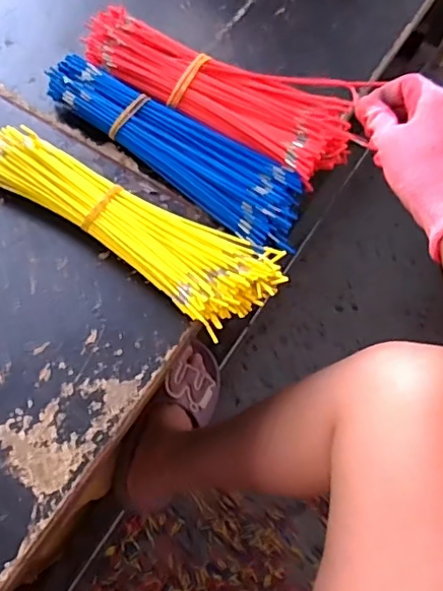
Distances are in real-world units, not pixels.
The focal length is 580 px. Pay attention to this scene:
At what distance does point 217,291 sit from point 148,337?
61 millimetres

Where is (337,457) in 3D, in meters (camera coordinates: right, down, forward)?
(0.090, 0.127, 0.455)

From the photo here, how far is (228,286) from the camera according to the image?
42.8 centimetres

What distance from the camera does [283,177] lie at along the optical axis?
1.595 ft

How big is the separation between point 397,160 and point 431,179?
0.030m

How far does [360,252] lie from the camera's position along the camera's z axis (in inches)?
44.32

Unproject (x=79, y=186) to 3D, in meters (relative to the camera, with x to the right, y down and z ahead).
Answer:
(-0.110, -0.084, 0.447)

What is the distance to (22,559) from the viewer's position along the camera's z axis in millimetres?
345

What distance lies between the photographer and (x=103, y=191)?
0.448 m

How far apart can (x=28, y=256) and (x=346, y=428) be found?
0.279m

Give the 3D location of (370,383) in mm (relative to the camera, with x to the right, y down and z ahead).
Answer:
(112, 67, 444)

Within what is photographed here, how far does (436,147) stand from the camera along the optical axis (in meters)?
0.408

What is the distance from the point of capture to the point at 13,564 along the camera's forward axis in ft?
1.123

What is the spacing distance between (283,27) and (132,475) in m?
0.541

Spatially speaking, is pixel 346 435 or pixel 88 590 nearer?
pixel 346 435

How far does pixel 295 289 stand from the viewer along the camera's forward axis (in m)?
1.092

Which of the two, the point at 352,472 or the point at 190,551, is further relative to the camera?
the point at 190,551

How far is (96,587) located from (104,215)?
630 mm

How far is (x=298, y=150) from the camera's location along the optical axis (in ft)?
1.615

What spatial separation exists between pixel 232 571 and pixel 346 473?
0.500 m

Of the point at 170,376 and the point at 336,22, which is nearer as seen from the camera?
the point at 336,22

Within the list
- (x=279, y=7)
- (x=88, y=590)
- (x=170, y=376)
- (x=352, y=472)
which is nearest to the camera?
(x=352, y=472)

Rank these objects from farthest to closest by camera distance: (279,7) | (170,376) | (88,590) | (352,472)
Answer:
1. (88,590)
2. (170,376)
3. (279,7)
4. (352,472)
